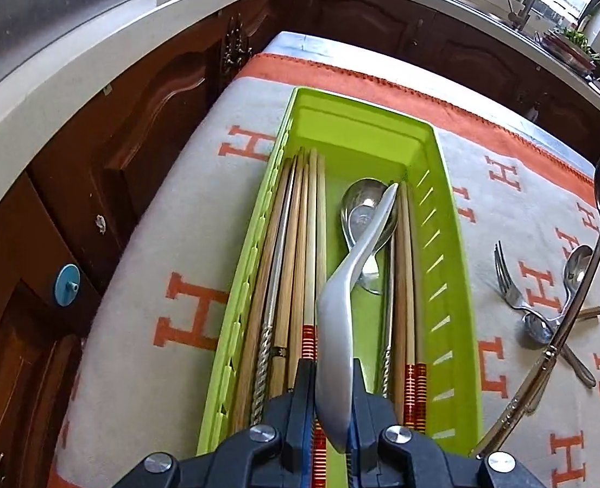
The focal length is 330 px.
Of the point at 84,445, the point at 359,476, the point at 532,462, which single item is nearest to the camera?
the point at 359,476

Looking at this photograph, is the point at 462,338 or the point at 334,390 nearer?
the point at 334,390

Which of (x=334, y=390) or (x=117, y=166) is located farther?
(x=117, y=166)

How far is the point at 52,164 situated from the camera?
18.6cm

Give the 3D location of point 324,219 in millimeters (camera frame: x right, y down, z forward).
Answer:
(16, -16, 219)

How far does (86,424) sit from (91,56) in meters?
0.217

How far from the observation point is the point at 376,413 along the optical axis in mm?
81

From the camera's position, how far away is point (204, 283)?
18.4 centimetres

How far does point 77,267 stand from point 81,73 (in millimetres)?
165

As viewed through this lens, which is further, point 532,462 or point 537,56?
point 537,56

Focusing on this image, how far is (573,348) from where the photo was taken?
203mm

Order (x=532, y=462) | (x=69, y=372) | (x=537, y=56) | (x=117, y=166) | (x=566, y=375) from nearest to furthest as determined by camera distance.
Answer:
(x=532, y=462), (x=566, y=375), (x=69, y=372), (x=117, y=166), (x=537, y=56)

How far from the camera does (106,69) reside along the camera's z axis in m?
0.184

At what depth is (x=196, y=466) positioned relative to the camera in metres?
0.067

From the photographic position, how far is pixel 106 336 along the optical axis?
0.155m

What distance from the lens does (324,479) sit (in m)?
0.126

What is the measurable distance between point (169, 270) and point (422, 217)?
0.170m

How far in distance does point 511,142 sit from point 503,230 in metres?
0.199

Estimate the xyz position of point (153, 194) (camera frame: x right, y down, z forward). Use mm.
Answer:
(-177, -63, 375)

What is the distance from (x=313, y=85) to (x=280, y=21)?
0.507 metres

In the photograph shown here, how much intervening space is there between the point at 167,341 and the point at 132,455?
0.063 m

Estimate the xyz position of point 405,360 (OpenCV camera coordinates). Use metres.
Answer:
(0.058, 0.063, 0.169)

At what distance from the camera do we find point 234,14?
1.354 ft
